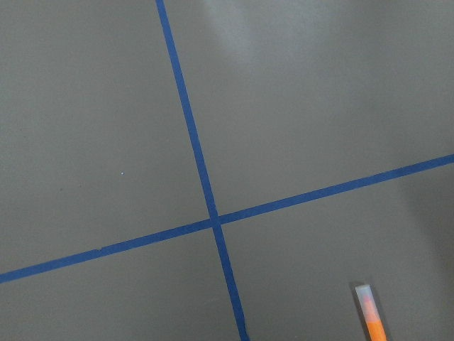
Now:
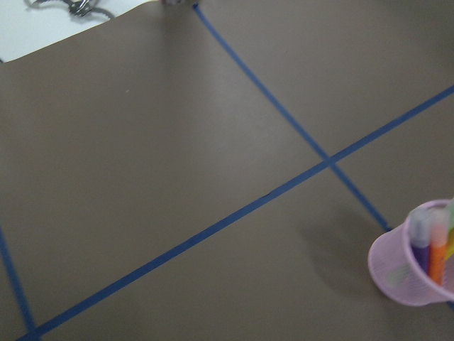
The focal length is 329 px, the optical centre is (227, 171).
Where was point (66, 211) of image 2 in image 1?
[303, 102]
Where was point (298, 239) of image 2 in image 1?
out of view
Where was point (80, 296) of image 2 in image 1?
[315, 185]
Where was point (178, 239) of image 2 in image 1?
[409, 157]
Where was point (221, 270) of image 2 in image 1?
[446, 197]
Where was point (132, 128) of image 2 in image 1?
[372, 27]
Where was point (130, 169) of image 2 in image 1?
[367, 73]
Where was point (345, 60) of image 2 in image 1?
out of view
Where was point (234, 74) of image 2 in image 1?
out of view
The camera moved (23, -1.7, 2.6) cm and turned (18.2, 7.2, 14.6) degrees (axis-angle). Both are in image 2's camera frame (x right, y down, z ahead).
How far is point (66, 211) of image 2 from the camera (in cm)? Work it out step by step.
Match in image 1: (303, 102)
Lens distortion: small
Corrected for the turn = (303, 102) rotated by (-18.2, -7.2, -14.6) degrees = (253, 196)
Shift in x = 253 - 66 = 187 px
Pixels from centre = 253 - 227 = 26 px
Depth = (focal length × move right - pixels from centre × move ahead) / shift = (329 × 23 - 26 × 2.6) / 187 = (7567 - 67.6) / 187 = 7499.4 / 187 = 40.1 cm
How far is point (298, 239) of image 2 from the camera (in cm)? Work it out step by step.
Match in image 1: out of view, so can't triangulate
Depth ≈ 38.9 cm
